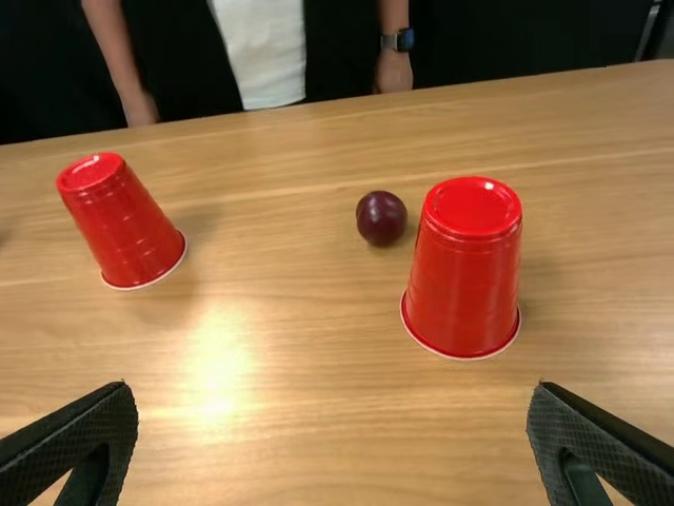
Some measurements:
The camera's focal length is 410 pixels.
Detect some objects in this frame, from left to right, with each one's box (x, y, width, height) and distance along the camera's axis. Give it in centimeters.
1. red plastic cup: [57, 153, 129, 137], 39.9 cm
2. dark purple ball: [356, 191, 52, 56], 38.8 cm
3. smartwatch: [381, 27, 34, 25], 67.7 cm
4. red plastic cup: [401, 177, 121, 182], 28.1 cm

